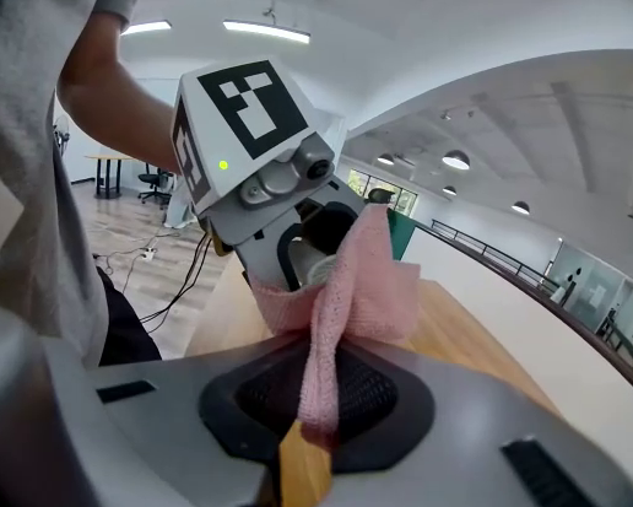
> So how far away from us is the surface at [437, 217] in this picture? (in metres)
roughly 5.876 m
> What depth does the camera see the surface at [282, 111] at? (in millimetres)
roughly 94 mm
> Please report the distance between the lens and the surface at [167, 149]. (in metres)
roughly 0.133 m
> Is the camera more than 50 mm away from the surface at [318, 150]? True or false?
true
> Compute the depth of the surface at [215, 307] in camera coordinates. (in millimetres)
roughly 398 mm
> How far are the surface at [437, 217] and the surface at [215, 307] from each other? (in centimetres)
roughly 728.8 cm
